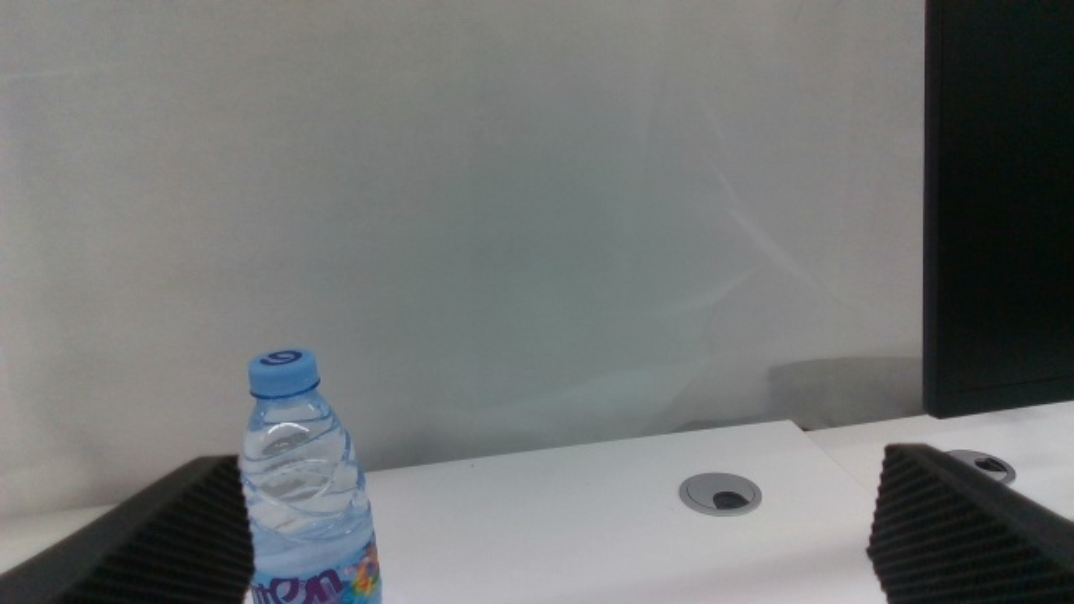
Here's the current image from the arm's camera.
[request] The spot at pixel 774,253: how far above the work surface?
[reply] About 139 mm
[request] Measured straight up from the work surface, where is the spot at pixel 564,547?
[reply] About 0 mm
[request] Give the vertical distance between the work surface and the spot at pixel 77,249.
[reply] About 170 mm
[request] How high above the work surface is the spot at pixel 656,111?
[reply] About 259 mm
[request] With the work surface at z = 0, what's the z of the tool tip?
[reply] About 212 mm
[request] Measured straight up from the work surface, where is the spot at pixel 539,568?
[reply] About 0 mm
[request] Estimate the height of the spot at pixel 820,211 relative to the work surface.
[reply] About 174 mm
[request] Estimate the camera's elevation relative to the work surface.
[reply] About 274 mm
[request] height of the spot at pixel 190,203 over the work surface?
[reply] About 200 mm
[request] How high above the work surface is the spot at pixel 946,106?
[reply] About 264 mm
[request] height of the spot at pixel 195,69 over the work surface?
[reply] About 292 mm
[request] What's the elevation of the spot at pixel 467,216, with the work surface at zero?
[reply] About 183 mm
